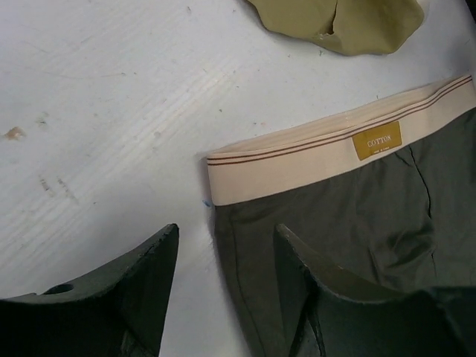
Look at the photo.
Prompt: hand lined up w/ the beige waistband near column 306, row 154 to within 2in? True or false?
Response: false

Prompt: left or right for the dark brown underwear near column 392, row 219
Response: right

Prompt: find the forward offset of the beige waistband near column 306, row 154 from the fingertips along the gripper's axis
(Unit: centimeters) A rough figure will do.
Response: approximately 9cm

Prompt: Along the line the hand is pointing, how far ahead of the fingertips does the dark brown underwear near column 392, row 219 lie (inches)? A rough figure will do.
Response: approximately 3in

